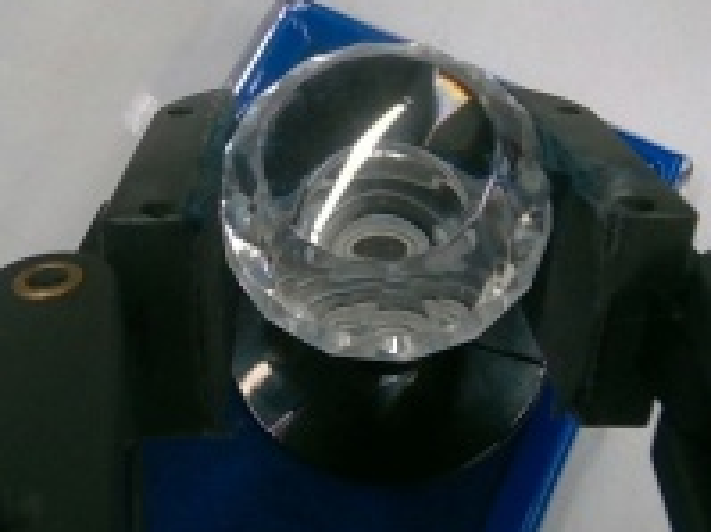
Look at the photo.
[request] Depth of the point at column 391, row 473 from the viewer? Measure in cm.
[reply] 11.2
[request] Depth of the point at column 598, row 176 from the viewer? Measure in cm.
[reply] 8.5
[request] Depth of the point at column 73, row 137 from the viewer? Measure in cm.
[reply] 16.3
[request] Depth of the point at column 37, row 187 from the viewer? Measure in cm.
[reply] 16.0
